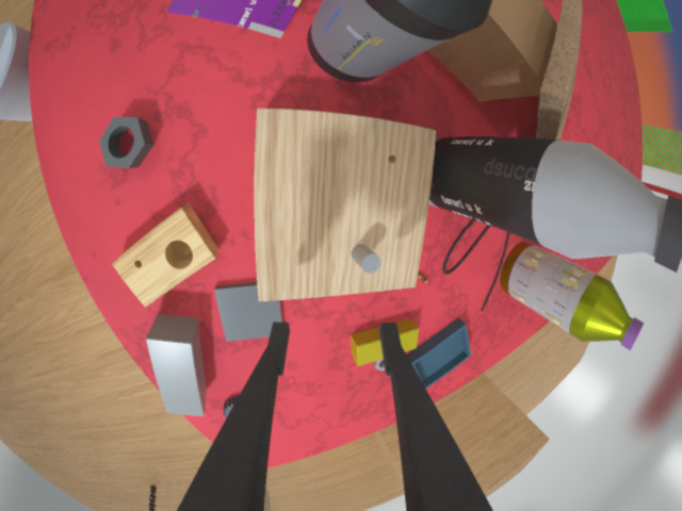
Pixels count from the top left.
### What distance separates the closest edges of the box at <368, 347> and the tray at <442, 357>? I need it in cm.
2 cm.

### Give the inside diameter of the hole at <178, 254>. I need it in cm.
2 cm.

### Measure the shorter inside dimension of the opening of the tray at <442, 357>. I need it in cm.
6 cm.

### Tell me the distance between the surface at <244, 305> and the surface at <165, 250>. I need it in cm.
7 cm.

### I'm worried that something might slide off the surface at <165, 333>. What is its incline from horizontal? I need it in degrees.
90 deg.

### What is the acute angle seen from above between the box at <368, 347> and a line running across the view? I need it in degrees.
3 deg.

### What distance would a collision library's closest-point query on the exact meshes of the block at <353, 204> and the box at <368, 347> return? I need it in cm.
6 cm.

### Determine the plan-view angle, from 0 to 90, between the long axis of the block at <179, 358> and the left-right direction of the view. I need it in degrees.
78 deg.

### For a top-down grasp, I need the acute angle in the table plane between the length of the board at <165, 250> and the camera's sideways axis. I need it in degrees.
26 deg.

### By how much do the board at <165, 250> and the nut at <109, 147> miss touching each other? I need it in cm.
4 cm.

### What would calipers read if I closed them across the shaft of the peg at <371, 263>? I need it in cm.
1 cm.

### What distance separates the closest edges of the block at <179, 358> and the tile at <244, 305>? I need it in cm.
2 cm.

